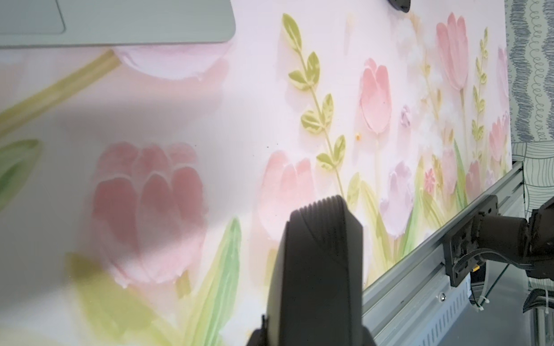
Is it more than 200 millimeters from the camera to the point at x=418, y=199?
Yep.

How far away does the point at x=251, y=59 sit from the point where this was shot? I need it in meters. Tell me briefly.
The distance from the camera to the point at x=251, y=59 is 0.204 meters.

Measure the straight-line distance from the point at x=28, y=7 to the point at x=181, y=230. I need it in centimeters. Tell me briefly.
The point at x=28, y=7 and the point at x=181, y=230 sit about 11.4 centimeters from each other.

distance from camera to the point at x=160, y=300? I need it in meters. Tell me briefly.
The z-distance from the camera to the point at x=160, y=300 is 0.173 meters.

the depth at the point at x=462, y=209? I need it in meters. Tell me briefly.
In this image, the depth of the point at x=462, y=209 is roughly 0.422 meters.

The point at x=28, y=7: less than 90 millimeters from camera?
Nope.

